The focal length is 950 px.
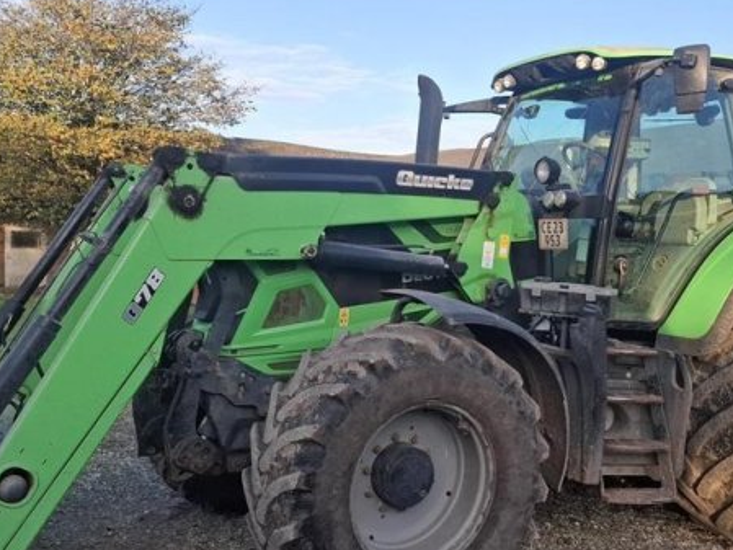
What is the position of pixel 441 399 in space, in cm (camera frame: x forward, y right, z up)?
(394, 31, -52)

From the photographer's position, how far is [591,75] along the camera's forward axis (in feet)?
17.5

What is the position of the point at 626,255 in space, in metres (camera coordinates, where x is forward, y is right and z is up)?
(5.21, 1.45, 0.11)

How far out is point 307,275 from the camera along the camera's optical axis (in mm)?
4532

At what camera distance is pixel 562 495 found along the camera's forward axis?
6.09 meters

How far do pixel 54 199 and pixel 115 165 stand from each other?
50.0ft

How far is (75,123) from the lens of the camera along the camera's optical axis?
66.6 ft

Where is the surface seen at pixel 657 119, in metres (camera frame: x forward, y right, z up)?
(5.23, 1.63, 0.87)

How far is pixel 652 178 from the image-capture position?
528cm

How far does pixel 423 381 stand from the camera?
3882 millimetres

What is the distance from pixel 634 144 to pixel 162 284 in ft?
8.87

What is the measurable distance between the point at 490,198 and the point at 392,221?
25.1 inches

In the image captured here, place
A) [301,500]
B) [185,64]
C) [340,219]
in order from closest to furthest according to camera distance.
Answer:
[301,500] < [340,219] < [185,64]

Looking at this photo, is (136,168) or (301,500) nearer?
(301,500)

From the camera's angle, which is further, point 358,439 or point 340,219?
point 340,219

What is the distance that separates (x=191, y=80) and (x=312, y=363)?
1829cm

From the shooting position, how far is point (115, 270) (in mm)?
3968

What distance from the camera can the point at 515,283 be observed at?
5121mm

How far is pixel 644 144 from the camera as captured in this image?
5219 mm

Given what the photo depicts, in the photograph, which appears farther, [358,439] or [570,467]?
[570,467]

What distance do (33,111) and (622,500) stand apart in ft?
59.3

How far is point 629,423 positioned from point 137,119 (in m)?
17.5

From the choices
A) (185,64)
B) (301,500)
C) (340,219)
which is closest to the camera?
(301,500)
